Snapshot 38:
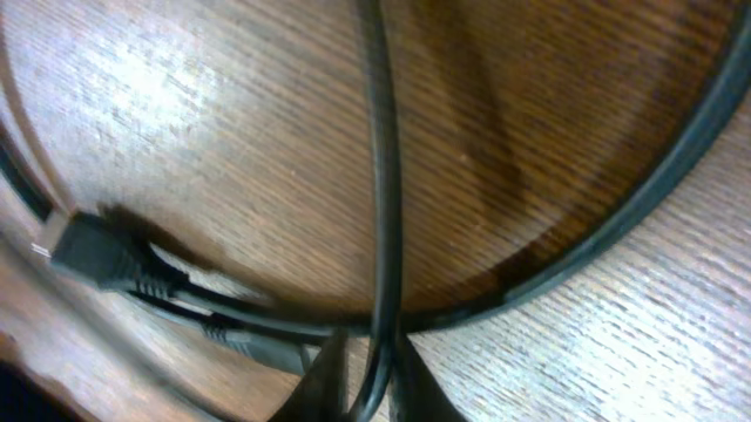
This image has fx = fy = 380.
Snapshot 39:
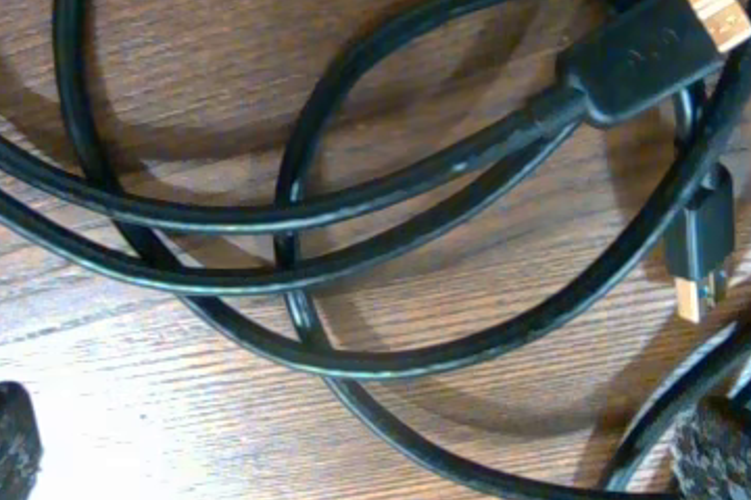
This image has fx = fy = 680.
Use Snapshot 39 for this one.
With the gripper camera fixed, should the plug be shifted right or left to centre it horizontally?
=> Left
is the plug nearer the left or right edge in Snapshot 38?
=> Left
